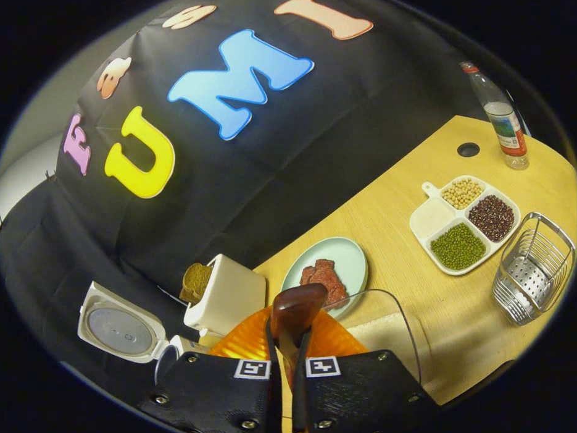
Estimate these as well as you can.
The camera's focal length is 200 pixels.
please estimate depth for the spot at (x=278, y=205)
Roughly 554 mm from the viewpoint.

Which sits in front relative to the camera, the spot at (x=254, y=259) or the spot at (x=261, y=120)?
The nearer one is the spot at (x=261, y=120).

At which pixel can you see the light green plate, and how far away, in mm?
(x=348, y=257), 368 mm

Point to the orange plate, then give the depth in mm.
I don't see an orange plate.

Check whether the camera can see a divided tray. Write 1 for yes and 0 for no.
1

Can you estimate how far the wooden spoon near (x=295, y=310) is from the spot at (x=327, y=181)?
Somewhere around 459 mm.

